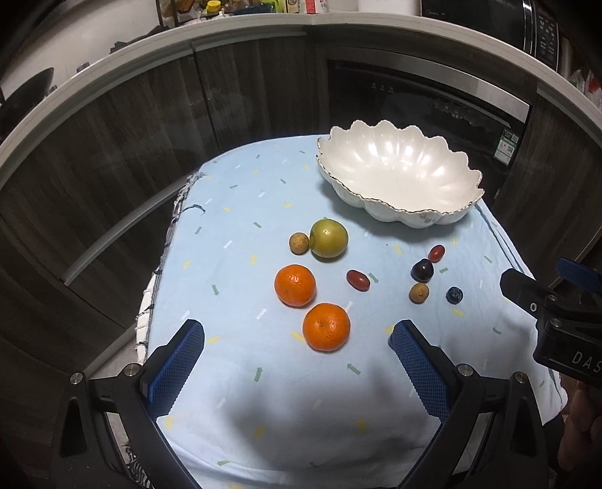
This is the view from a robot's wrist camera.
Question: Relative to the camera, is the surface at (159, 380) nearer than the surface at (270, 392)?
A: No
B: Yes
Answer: B

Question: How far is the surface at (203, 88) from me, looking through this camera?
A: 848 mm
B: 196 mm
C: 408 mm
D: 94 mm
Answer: C

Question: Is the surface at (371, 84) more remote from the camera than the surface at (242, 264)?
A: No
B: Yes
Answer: B

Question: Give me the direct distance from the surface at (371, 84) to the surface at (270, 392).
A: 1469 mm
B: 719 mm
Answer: B

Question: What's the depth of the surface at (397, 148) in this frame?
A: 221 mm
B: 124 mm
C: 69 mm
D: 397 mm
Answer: D

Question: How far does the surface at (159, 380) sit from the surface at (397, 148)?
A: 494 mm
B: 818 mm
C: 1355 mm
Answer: A

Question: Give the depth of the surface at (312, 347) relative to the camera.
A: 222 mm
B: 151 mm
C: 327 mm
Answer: A

